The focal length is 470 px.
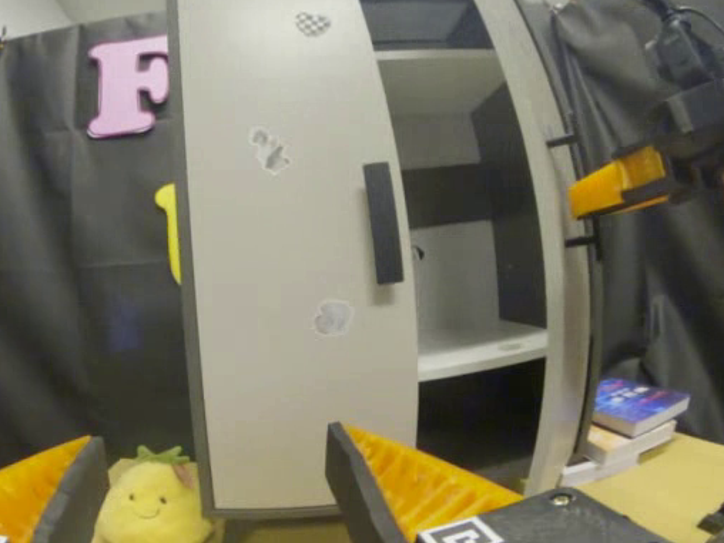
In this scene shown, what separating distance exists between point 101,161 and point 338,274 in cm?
82.3

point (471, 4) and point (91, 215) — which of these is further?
point (91, 215)

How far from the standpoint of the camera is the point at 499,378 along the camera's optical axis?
876 mm

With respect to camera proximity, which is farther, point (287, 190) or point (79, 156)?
point (79, 156)

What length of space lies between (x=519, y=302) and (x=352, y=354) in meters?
0.413

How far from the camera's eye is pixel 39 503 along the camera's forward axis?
3.33 inches

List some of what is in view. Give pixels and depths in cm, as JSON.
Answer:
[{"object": "yellow plush toy", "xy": [154, 508], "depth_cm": 54.8}, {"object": "shelves", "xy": [476, 347], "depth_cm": 70.4}, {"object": "black handle", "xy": [382, 221], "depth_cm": 50.9}]

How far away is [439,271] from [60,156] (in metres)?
0.977

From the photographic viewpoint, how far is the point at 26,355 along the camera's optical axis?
3.001 ft

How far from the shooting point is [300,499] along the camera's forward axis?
53.9cm

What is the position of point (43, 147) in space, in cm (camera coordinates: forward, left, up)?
(92.9, 81.5, 36.1)

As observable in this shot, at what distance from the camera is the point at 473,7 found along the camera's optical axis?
2.219 ft

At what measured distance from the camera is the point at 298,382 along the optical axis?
1.746 ft

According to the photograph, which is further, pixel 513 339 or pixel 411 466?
pixel 513 339

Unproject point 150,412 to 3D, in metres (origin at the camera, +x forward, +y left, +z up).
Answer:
(1.036, 0.511, -0.433)

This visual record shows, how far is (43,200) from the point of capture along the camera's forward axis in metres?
0.927

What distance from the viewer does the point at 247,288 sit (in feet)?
1.706

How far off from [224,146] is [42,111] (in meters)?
0.854
